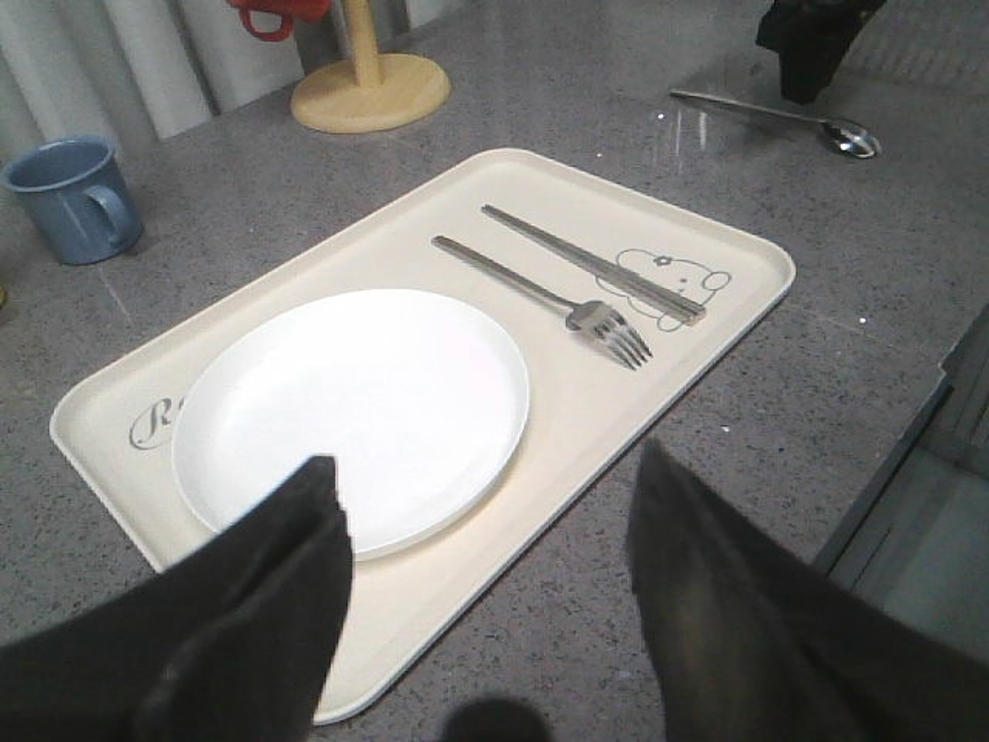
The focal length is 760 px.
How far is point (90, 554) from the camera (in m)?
0.37
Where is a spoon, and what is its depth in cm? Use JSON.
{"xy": [846, 138], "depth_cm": 56.3}
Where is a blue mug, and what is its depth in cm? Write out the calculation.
Pixel: (67, 181)
Edges: (49, 144), (95, 261)
Size in the image = sqrt((95 - 49)**2 + (261 - 144)**2) = 126 px
True size ~ 9.3 cm
Distance from the camera = focal length * true size / size in the image = 760 * 9.3 / 126 = 56.1 cm
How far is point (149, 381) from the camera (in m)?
0.45
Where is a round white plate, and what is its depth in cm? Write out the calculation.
Pixel: (399, 382)
Edges: (193, 386), (513, 449)
Size in the image = sqrt((513 - 193)**2 + (449 - 386)**2) = 326 px
True size ~ 18.1 cm
Distance from the camera = focal length * true size / size in the image = 760 * 18.1 / 326 = 42.2 cm
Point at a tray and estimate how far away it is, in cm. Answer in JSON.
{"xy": [592, 408], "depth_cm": 39.8}
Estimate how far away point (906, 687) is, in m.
0.06
